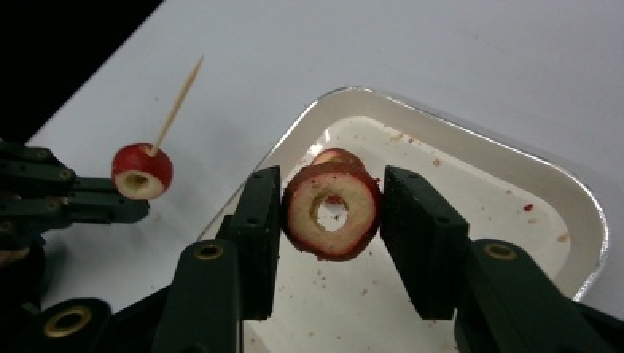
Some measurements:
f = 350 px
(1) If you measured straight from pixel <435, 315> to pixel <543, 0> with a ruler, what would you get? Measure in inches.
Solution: I'd say 7.9 inches.
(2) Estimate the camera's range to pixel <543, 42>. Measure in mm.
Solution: 181 millimeters or so.
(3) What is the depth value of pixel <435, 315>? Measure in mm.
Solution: It's 75 millimeters away.
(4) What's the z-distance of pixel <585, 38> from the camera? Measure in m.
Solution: The depth is 0.172 meters.
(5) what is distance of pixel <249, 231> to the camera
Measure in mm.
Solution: 70 millimeters, roughly.
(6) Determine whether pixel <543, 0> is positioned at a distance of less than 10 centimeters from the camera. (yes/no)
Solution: No
